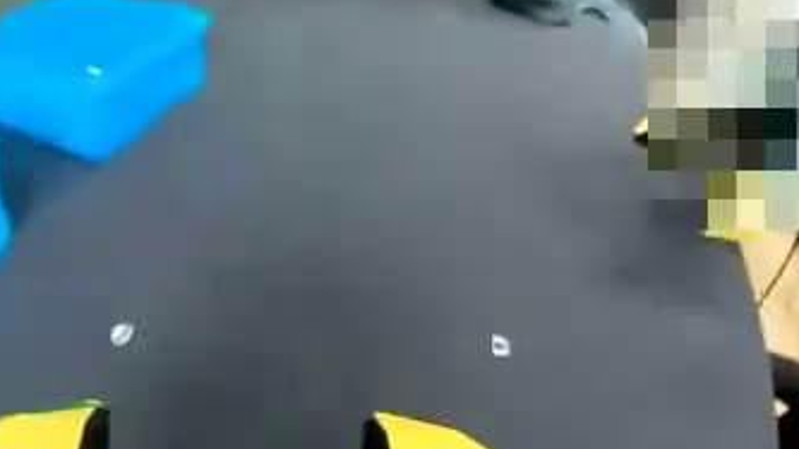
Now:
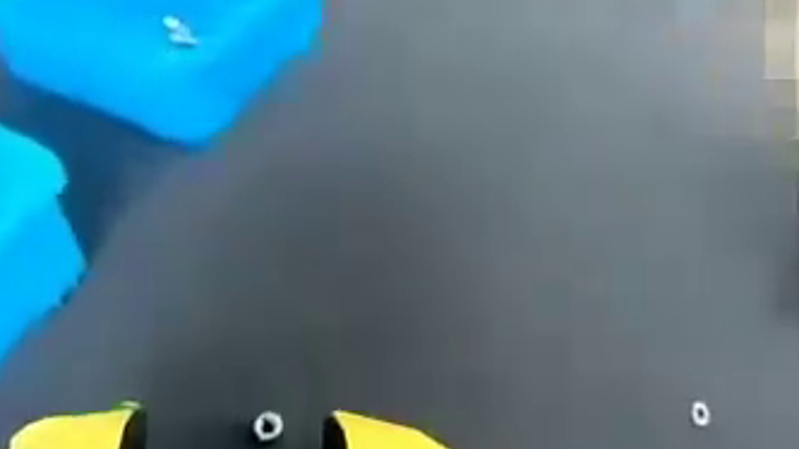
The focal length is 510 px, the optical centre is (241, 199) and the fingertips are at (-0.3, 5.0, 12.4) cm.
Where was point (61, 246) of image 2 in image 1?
out of view
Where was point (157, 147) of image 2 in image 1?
[72, 160]
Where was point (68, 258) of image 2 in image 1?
out of view
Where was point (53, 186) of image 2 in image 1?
out of view
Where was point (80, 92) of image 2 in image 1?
[18, 121]
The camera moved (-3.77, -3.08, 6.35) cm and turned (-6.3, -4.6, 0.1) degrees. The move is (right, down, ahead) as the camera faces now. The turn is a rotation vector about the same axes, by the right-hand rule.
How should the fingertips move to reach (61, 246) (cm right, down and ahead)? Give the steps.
Same point in image 1: out of view, so can't triangulate
Depth ≈ 16.6 cm
Right of the camera ≈ -6.2 cm
Down from the camera ≈ 1.6 cm
Offset = (right, down, depth) − fingertips = (-6.2, 1.6, 16.6) − (-0.3, 5.0, 12.4) = (-5.9, -3.4, 4.2) cm
Between the fingers? no
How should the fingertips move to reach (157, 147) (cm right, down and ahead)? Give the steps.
Same point in image 1: (72, 160)
Lens distortion: too large to triangulate
Depth ≈ 22.6 cm
Right of the camera = (x − centre x) × depth / focal length = (157 − 241) × 22.6 / 510 = -3.7 cm
Down from the camera = (y − centre y) × depth / focal length = (147 − 199) × 22.6 / 510 = -2.3 cm
Offset = (right, down, depth) − fingertips = (-3.7, -2.3, 22.6) − (-0.3, 5.0, 12.4) = (-3.4, -7.3, 10.2) cm
Between the fingers? no
